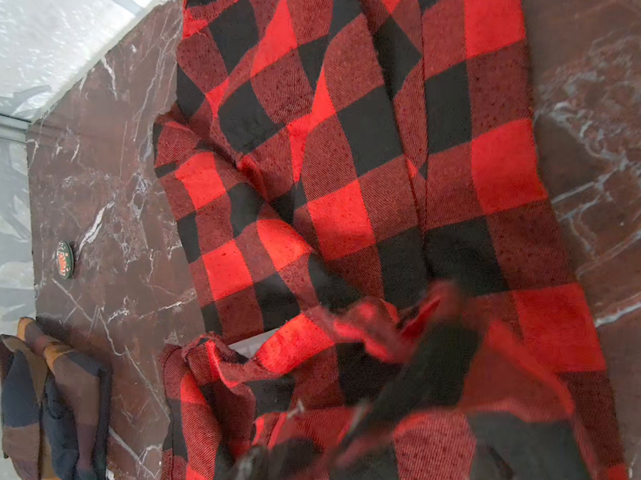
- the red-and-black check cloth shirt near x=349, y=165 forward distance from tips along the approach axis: 158 mm.
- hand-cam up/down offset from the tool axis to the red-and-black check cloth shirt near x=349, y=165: 41 mm up.
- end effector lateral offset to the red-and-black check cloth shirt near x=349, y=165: 8 mm to the left.
